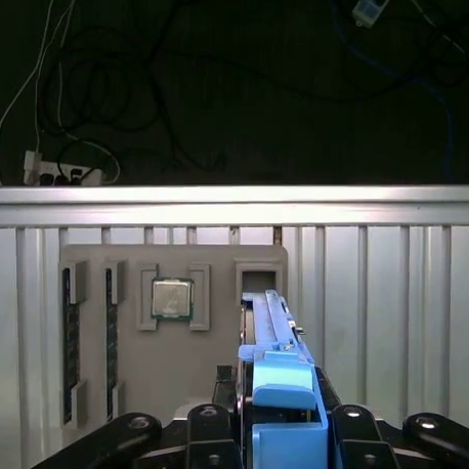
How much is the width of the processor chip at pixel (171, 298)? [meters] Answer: 0.036m.
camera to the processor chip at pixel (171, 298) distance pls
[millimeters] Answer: 356mm.
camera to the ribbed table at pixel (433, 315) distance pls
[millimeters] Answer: 382mm.
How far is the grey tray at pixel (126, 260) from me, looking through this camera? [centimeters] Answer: 36.6cm.
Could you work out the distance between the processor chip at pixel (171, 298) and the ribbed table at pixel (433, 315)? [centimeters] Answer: 24.6cm.
